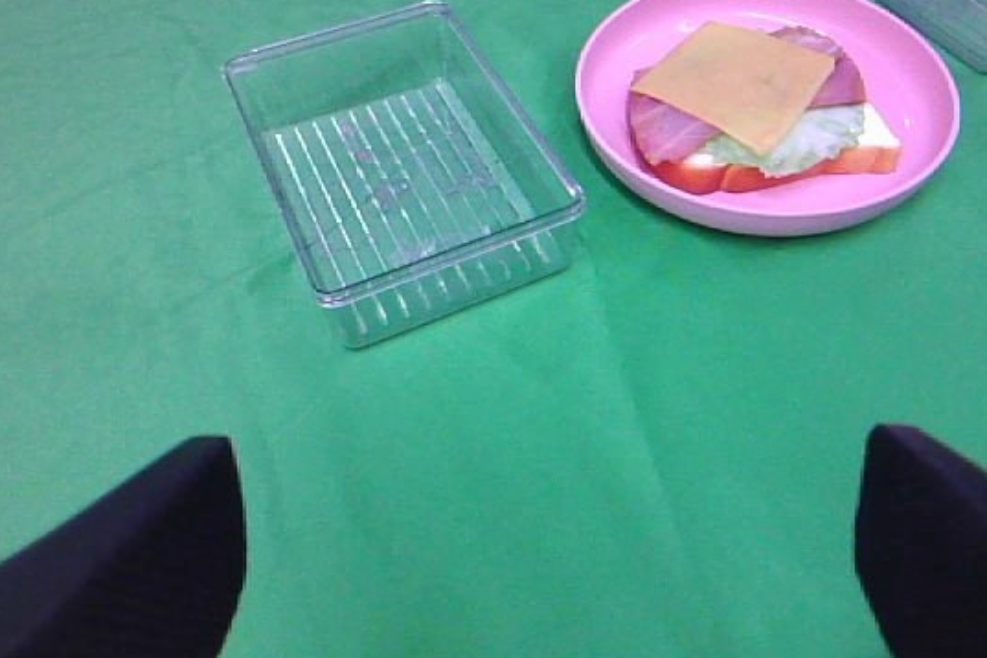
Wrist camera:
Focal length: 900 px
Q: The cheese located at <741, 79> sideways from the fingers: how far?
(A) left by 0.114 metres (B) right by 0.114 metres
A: B
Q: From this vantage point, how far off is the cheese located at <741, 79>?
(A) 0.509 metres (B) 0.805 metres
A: A
